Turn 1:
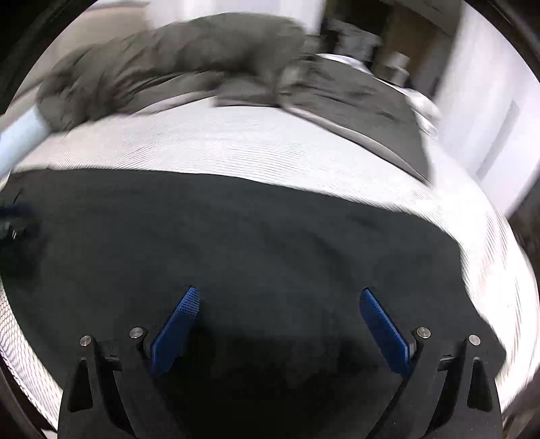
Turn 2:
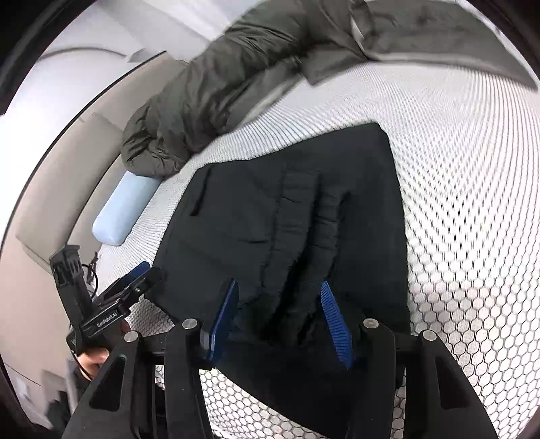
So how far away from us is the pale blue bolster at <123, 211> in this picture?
Approximately 26.4in
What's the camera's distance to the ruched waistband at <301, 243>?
Approximately 7.0in
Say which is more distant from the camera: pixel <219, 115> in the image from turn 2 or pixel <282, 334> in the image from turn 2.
Pixel <219, 115> in the image from turn 2
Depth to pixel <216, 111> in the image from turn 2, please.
Approximately 19.5in
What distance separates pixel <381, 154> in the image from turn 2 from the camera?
Approximately 7.1in
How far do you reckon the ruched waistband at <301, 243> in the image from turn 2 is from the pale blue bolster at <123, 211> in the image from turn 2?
Approximately 31.7in
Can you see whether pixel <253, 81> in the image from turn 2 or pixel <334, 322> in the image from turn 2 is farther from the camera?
Pixel <253, 81> in the image from turn 2
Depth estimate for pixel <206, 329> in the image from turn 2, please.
Approximately 2.8in
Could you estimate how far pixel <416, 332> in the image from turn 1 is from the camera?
Approximately 2.6in
